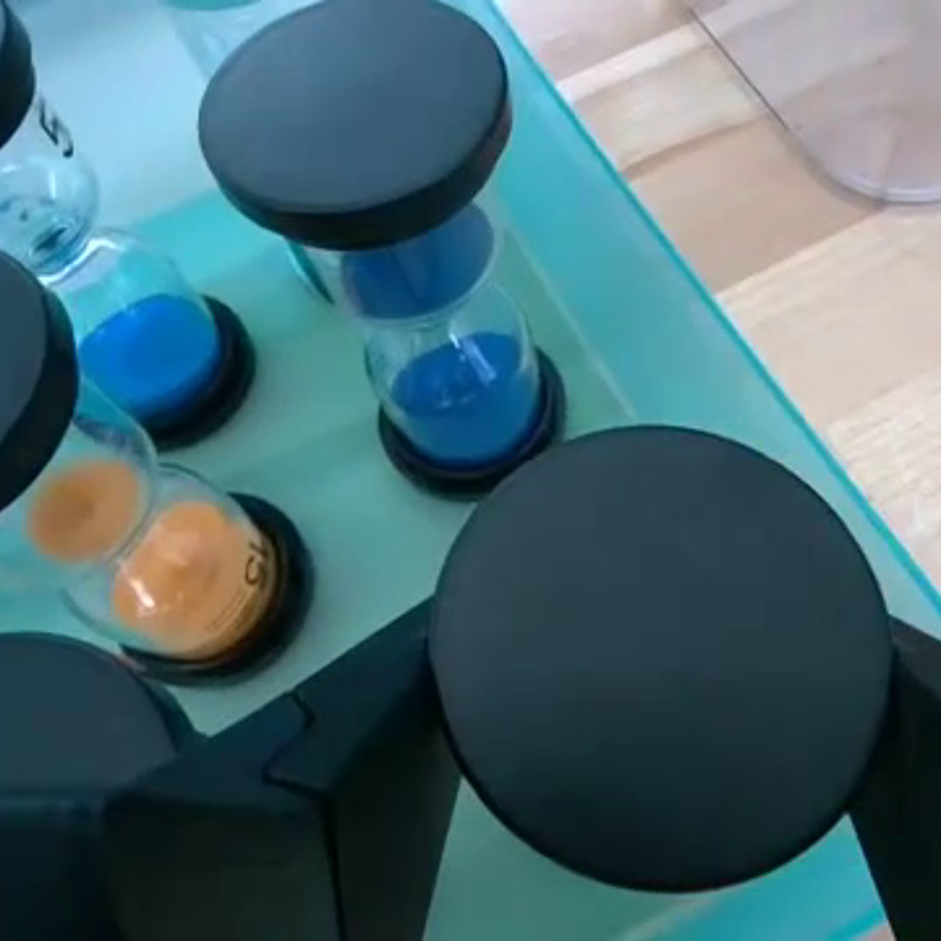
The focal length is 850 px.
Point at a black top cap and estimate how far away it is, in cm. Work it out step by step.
Position in the image: (354, 108)
Endpoints: (199, 125), (508, 125)
Size in the image = 508 - 199 = 309 px
Physical size ≈ 4.6 cm
Distance from the camera = focal length × physical size / size in the image = 850 × 4.6 / 309 = 12.7 cm
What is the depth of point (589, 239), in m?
0.237
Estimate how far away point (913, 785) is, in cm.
7.9
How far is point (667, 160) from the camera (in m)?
0.247
